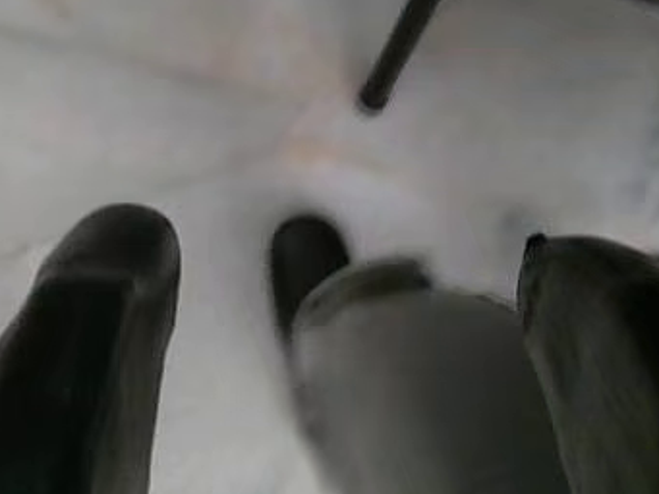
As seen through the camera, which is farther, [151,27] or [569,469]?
[151,27]

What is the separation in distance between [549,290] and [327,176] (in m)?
0.559

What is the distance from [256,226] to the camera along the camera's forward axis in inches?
25.58

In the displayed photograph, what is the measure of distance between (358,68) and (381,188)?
10.1cm

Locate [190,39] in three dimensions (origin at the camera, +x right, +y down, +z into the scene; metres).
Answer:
(-0.113, -0.169, 0.623)

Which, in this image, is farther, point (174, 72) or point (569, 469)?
point (174, 72)

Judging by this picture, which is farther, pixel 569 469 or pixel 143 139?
pixel 143 139

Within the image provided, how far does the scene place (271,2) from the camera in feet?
2.051

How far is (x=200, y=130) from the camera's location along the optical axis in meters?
0.635

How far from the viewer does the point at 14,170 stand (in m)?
0.625

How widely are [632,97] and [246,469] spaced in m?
0.448

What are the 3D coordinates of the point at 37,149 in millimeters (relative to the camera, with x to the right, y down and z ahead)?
(-238, -79, 624)

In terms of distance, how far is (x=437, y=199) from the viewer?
2.174 ft

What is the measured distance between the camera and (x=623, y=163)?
67.6 centimetres

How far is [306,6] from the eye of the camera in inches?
24.74

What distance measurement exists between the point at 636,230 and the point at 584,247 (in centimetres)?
63.6

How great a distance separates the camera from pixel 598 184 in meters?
0.676
